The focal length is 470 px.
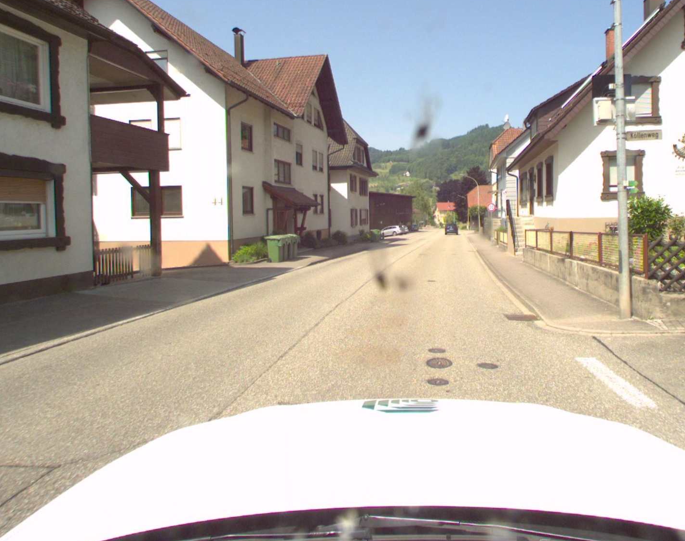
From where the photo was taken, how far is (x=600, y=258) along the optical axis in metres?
8.60

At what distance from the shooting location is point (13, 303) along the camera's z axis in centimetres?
964

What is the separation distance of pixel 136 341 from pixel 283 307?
2909 millimetres

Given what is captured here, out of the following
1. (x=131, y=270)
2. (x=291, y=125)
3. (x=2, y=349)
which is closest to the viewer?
(x=2, y=349)

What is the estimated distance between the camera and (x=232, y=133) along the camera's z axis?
20.0 metres

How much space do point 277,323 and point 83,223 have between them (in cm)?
627

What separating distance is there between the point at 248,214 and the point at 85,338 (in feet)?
47.9

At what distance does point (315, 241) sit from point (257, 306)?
705 inches

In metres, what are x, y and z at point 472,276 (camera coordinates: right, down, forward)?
(3.92, 0.18, 13.69)

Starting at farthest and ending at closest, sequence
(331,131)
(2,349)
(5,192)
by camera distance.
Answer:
(331,131)
(5,192)
(2,349)

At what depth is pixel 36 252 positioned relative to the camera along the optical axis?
399 inches

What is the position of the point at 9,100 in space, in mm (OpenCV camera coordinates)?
(-6294, -3246, 9435)

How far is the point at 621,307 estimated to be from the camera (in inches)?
267

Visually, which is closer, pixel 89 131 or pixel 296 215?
pixel 89 131

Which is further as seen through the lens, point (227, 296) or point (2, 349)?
point (227, 296)

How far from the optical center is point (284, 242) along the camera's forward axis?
19789mm

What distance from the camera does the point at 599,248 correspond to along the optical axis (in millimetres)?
8549

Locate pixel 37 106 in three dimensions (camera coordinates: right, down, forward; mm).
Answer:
(-6131, -3337, 9996)

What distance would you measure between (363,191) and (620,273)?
39.4 meters

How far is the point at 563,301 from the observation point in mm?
8407

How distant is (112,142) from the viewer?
39.0 feet

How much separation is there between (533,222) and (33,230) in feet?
60.9

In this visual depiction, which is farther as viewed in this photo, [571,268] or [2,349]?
[571,268]
